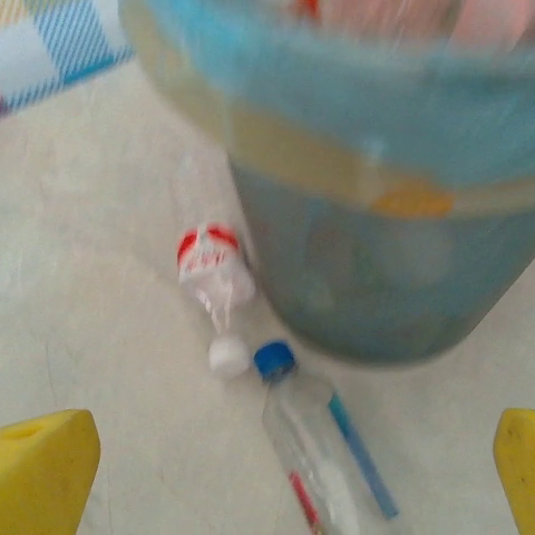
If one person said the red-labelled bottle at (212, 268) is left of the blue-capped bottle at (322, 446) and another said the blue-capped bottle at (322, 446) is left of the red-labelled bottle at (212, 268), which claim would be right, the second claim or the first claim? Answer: The first claim.
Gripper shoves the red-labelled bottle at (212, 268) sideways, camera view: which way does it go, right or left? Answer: Left.
